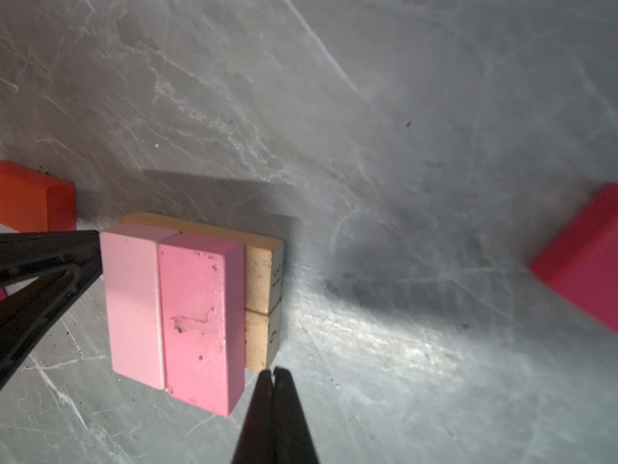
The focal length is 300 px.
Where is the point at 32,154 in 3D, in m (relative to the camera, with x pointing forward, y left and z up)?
(0.153, 0.158, 0.041)

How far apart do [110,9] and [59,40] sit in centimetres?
3.6

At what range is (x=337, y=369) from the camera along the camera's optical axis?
13.2 centimetres

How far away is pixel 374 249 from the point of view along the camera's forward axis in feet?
0.38

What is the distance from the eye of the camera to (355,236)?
4.59 inches

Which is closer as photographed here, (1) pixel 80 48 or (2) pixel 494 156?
(2) pixel 494 156

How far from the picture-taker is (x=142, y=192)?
13.8 cm

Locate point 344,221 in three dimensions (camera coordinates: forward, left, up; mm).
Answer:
(116, -12, 4)

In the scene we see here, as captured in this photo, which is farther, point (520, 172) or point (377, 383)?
point (377, 383)

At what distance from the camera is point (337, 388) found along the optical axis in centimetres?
13.4

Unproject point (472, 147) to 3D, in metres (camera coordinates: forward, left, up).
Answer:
(0.100, -0.050, 0.025)

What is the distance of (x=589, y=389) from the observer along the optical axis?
109 millimetres

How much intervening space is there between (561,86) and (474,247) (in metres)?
0.05

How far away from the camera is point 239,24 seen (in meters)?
0.11

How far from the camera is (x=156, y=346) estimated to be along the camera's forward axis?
0.12m

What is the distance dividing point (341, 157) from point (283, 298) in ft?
0.20

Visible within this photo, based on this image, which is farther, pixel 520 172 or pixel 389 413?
pixel 389 413

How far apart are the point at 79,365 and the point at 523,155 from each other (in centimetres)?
24.7

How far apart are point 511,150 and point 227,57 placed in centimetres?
10.2

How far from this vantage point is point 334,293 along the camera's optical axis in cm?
12.4

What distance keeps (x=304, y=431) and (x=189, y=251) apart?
0.204ft
